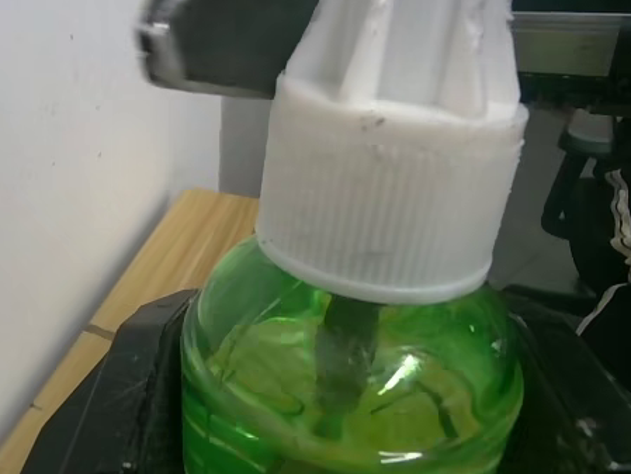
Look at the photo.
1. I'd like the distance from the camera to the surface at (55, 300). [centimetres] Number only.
37.1
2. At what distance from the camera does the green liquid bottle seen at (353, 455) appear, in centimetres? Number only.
6.2
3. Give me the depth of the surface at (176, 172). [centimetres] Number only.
59.2
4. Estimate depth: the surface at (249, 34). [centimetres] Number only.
6.5
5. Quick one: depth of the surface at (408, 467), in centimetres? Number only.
6.3
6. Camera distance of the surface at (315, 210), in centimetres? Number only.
5.8
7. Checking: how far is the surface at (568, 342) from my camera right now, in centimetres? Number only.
7.4
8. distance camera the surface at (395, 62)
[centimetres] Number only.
5.6
